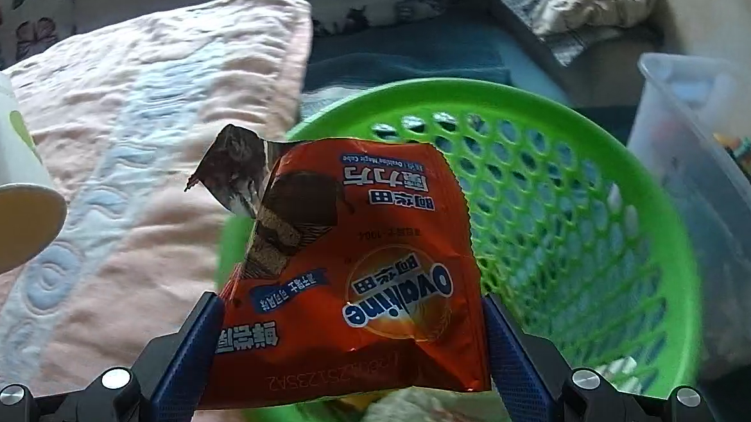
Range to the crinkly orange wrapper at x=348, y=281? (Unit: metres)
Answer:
0.102 metres
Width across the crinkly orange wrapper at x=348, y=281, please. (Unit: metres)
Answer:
0.071 metres
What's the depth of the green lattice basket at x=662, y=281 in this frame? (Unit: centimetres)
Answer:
18.3 centimetres
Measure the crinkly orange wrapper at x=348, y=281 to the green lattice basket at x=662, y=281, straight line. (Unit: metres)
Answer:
0.211 metres
